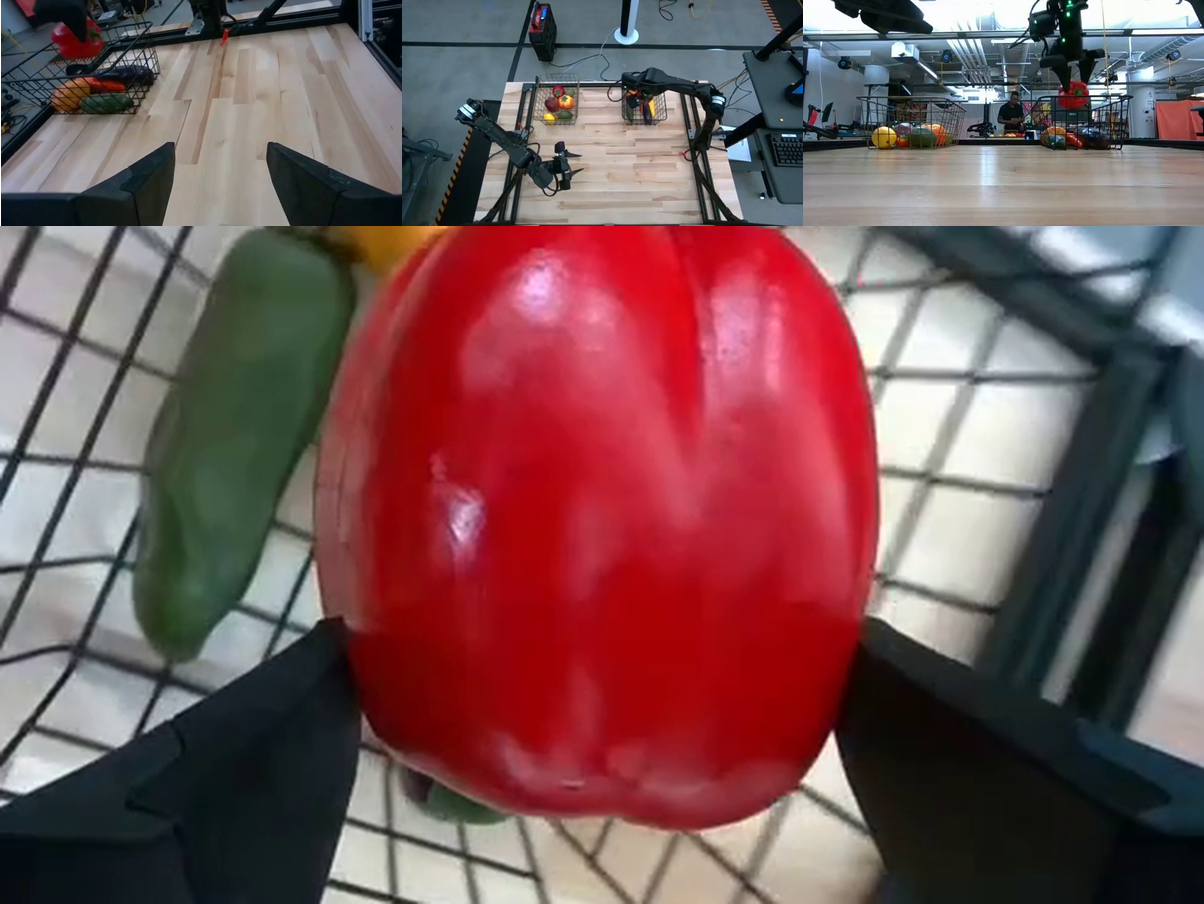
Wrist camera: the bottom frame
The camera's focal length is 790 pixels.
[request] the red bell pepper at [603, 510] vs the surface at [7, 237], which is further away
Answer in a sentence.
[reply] The surface at [7, 237] is further away.
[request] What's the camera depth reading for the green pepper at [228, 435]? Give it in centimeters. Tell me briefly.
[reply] Around 20.4 cm.
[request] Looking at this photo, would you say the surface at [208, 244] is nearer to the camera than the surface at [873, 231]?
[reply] yes
